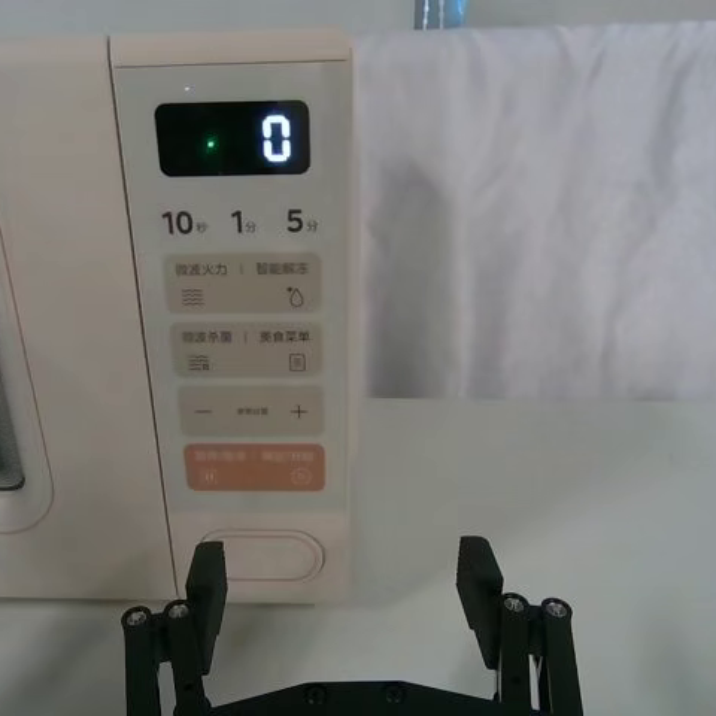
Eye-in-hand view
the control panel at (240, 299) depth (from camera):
21.9 cm.
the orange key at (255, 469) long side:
5.8 cm.
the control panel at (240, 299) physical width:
7.9 cm.
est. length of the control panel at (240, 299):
23.0 cm.
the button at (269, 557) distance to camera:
26.2 cm.
